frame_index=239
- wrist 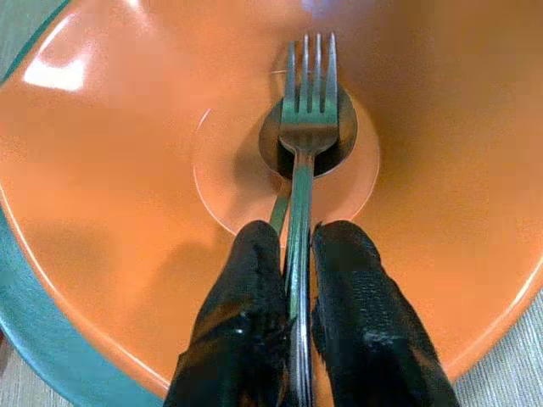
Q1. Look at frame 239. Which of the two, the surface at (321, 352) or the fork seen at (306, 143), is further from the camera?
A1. the fork seen at (306, 143)

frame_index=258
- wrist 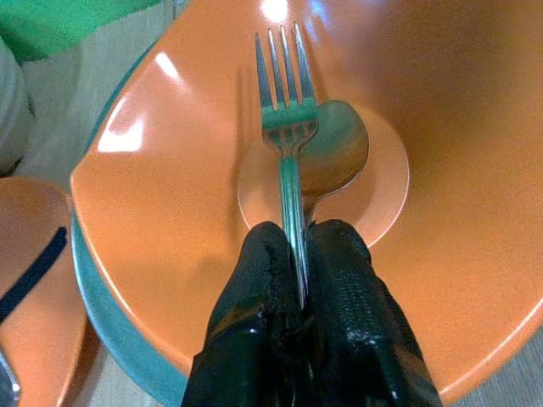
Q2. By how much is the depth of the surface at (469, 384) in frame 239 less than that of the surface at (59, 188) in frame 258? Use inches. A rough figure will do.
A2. 4 in

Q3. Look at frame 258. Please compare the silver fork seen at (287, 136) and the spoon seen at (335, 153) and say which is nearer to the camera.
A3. the silver fork

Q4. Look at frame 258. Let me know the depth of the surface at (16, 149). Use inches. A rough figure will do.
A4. approximately 11 in

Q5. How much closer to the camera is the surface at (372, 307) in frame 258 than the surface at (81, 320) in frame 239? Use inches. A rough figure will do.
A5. 2 in

